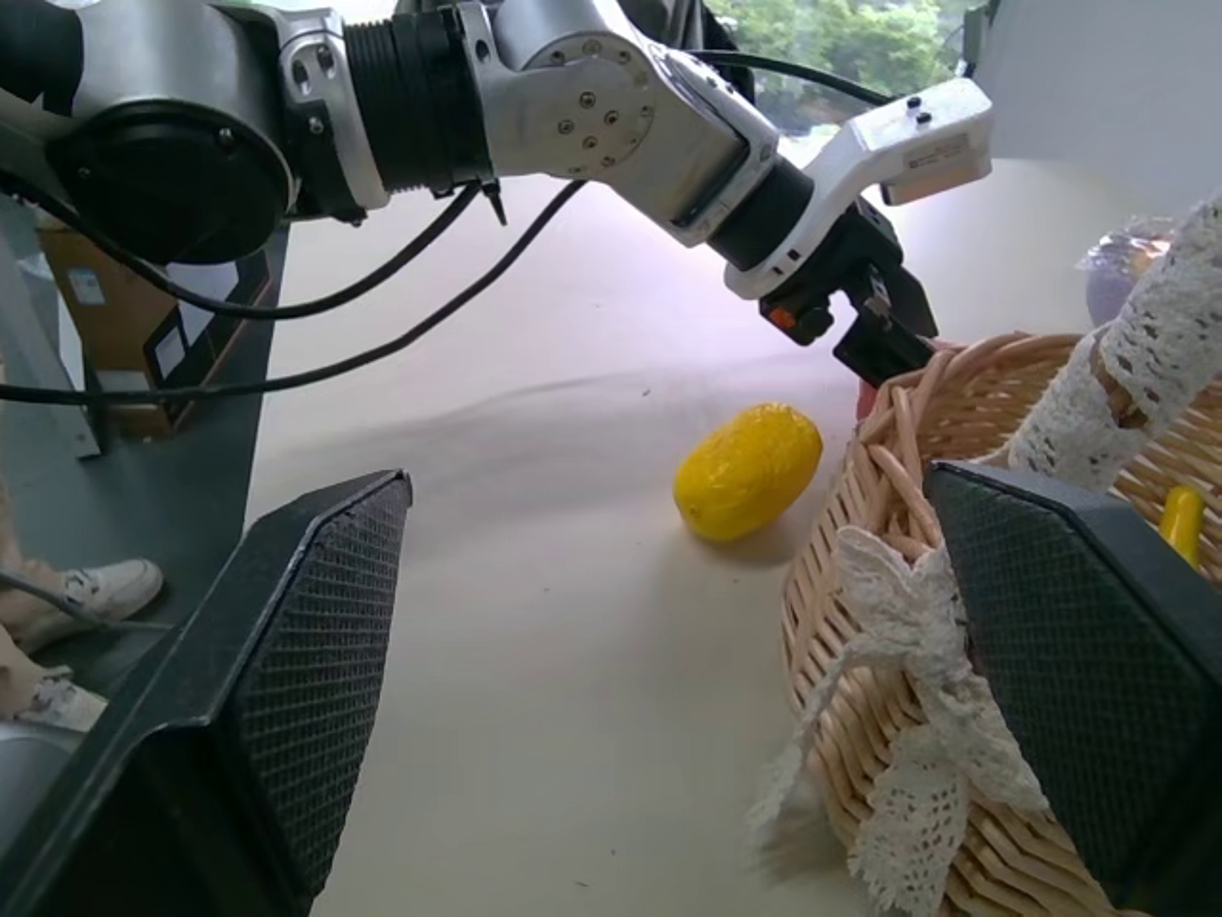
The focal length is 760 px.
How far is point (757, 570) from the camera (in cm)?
30.4
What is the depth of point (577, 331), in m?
0.431
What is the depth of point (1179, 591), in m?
0.064
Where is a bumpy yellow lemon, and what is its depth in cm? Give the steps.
Pixel: (745, 476)
Edge pixels: (692, 528), (802, 417)
Size in pixels = sqrt((802 - 692)^2 + (528 - 417)^2) = 156 px
Actual size: about 6.4 cm
Distance from the camera = focal length * actual size / size in pixels = 760 * 6.4 / 156 = 31.2 cm
